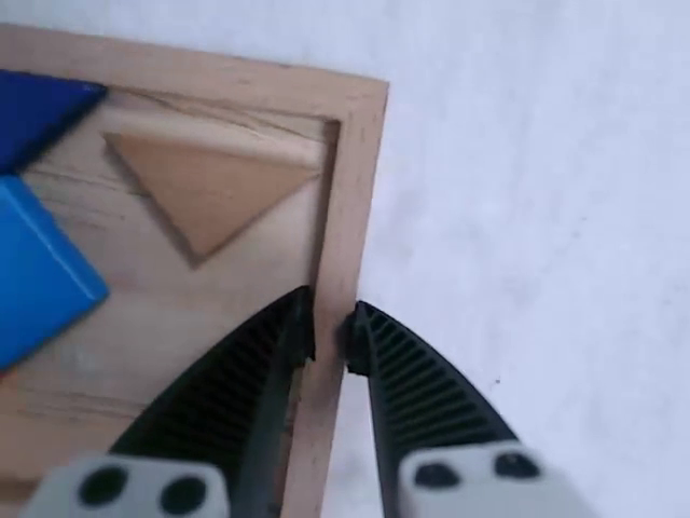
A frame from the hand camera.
Euclidean the wood-coloured triangle seen at x=206, y=194–the square wooden tray seen at x=356, y=140 - 4.3cm
dist the surface at x=98, y=358 to the surface at x=646, y=117 - 16.7cm
the surface at x=326, y=300 camera range - 13.3cm
depth at the wood-coloured triangle seen at x=206, y=194 - 13.3cm
sensor-to-square wooden tray seen at x=356, y=140 distance - 12.9cm
depth of the surface at x=98, y=358 - 13.9cm
